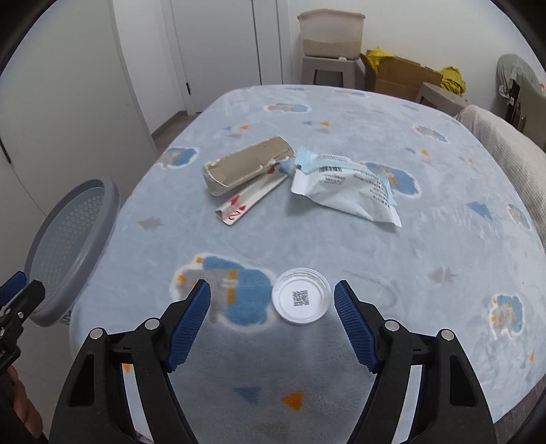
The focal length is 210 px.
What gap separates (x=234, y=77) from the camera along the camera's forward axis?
1231 millimetres

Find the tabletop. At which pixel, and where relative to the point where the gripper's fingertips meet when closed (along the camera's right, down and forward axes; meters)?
(341, 239), offset (0.057, -0.027, 0.042)

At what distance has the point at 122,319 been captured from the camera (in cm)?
13.5

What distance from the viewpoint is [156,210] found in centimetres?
20.9

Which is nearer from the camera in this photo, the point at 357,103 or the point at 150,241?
the point at 150,241

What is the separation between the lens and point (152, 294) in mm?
150

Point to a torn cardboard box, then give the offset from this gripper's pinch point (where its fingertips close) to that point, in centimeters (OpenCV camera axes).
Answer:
[244, 168], offset (-2.7, -9.0, 5.0)

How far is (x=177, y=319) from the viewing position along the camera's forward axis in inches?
3.09

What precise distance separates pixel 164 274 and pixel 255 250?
0.272 feet

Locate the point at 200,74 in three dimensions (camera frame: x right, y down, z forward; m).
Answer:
(-0.564, -1.189, 1.225)

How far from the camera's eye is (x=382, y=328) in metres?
0.071

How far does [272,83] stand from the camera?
1234 mm

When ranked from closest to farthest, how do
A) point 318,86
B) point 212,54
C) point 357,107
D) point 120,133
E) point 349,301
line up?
point 349,301 → point 357,107 → point 318,86 → point 120,133 → point 212,54

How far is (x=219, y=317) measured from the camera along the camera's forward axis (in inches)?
5.44

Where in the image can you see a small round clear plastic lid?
(301, 300)

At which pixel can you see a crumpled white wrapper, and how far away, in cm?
(345,188), 17.6 cm

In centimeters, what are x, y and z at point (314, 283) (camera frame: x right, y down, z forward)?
(3.0, 4.0, 14.8)

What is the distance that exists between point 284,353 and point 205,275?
3.37 inches

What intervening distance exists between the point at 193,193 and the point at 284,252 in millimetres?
125

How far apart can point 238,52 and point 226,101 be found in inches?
44.88

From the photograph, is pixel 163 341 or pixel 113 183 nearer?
pixel 163 341
